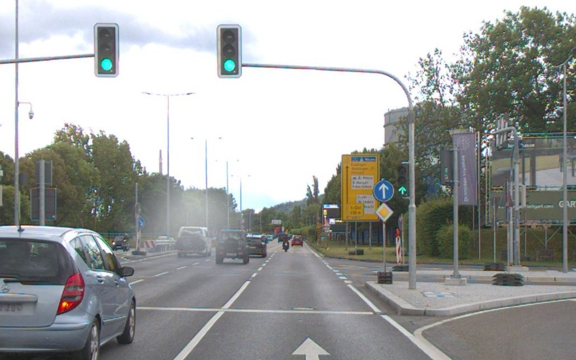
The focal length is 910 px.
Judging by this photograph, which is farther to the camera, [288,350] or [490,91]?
[490,91]

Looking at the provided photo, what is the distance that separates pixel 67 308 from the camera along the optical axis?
30.3ft

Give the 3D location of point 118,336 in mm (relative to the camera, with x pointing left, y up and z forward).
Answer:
(2207, -1950, 11836)

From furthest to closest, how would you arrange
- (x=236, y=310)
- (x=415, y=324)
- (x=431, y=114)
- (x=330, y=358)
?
(x=431, y=114) > (x=236, y=310) > (x=415, y=324) > (x=330, y=358)

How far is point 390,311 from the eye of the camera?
62.0 feet

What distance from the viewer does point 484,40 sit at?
5740cm

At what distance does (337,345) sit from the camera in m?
12.8

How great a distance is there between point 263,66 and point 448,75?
44.5 metres

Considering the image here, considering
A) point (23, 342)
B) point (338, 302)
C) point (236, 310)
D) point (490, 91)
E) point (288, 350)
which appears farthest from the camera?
point (490, 91)

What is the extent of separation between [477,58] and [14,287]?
53.0 meters

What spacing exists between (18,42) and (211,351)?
2954 centimetres

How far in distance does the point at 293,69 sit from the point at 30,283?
631 inches

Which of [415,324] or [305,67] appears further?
[305,67]

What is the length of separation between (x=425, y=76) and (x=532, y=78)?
43.7 feet

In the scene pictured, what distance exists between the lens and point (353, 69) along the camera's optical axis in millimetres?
24521

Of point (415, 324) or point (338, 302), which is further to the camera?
point (338, 302)

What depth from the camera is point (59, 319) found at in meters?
9.19

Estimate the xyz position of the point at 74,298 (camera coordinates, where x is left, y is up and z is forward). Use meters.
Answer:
(2.18, -1.16, 9.28)

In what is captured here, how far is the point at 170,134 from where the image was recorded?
69.2 meters

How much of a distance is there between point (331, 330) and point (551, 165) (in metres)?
38.4

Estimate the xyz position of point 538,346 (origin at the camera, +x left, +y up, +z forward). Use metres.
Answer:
(-3.63, -2.31, 12.98)

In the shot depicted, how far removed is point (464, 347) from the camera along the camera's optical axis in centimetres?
1271

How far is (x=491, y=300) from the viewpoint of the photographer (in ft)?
66.8
